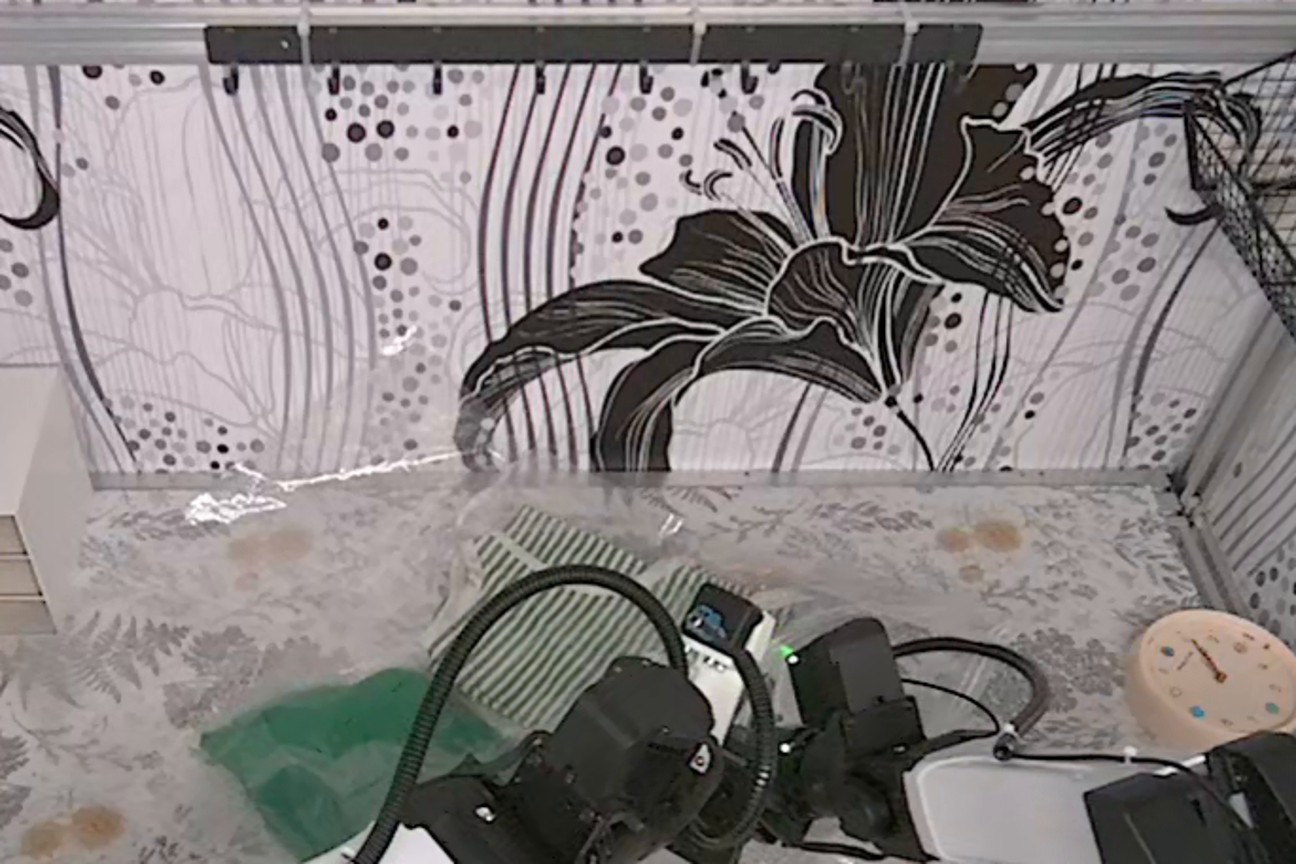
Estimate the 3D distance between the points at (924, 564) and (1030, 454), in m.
0.180
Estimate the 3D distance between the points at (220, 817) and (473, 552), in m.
0.304
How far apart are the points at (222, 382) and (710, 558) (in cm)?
44.2
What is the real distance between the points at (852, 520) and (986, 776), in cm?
54.6
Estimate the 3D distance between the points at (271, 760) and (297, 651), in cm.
13.4
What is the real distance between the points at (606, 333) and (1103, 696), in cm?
49.5
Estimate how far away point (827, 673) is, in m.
0.834
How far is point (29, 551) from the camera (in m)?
1.043
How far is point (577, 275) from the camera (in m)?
1.119
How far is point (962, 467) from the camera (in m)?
1.274
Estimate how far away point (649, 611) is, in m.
0.691
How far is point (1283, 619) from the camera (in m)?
1.157
